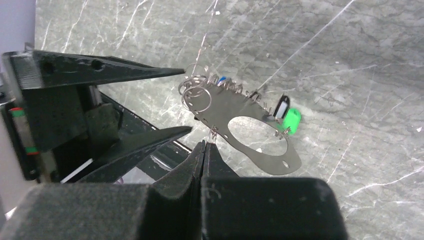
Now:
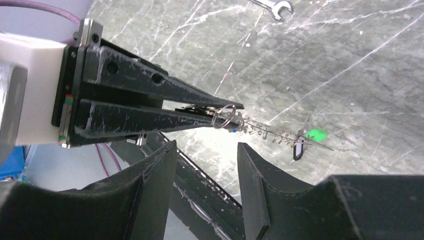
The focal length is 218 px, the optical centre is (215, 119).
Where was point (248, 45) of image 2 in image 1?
[217, 13]
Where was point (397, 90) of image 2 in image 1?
[384, 39]
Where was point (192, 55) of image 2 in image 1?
[160, 34]
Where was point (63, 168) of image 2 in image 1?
hidden
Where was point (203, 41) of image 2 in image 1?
[169, 16]
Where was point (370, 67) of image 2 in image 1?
[353, 17]
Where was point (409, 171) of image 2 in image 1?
[400, 123]
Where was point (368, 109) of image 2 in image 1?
[354, 66]
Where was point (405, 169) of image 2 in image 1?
[396, 122]
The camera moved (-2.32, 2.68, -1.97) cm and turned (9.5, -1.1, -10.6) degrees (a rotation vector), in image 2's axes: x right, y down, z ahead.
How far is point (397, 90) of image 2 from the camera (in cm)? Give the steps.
In image 1: (384, 39)
Lens distortion: small
With the camera's turn undone = (384, 39) rotated by (-9.5, 1.1, 10.6) degrees = (393, 108)
Shift in y = 108 - 90 = 18 px
Pixels from centre = 108 - 119 = -11 px
Depth = (focal length × move down - pixels from centre × move ahead) / shift = (218 × 2.68 - (-11) × (-1.97)) / 18 = (584.24 - 21.67) / 18 = 562.57 / 18 = 31.3 cm
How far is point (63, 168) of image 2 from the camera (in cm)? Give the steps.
In image 1: hidden, so can't triangulate
Estimated depth ≈ 67.2 cm
